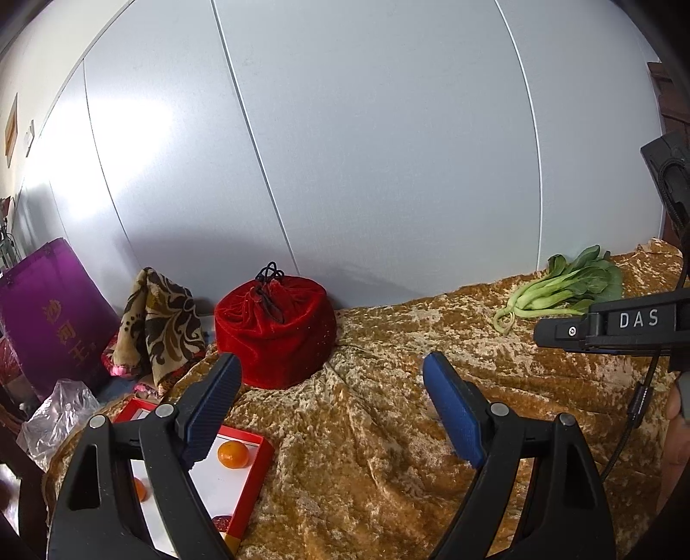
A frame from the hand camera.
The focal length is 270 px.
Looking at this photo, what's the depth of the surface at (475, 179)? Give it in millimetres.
295 millimetres
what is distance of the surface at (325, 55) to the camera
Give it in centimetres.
23.9 centimetres
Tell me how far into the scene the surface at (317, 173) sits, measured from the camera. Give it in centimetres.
33.1 centimetres
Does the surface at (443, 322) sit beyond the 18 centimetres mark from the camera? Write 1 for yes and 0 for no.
1
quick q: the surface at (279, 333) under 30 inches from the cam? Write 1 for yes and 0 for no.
1
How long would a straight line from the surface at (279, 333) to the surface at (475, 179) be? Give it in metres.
0.315 metres
